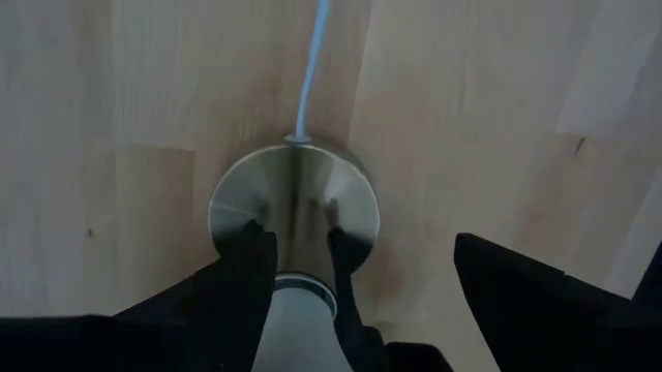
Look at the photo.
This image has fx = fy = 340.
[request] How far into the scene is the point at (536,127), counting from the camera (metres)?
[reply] 0.211 metres
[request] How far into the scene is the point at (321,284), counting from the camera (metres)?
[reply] 0.171 metres
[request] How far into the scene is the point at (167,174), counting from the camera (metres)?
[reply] 0.201 metres
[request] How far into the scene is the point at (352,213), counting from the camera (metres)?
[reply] 0.195 metres
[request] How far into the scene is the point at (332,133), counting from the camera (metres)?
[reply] 0.202 metres
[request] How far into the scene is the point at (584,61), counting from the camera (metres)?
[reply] 0.201 metres
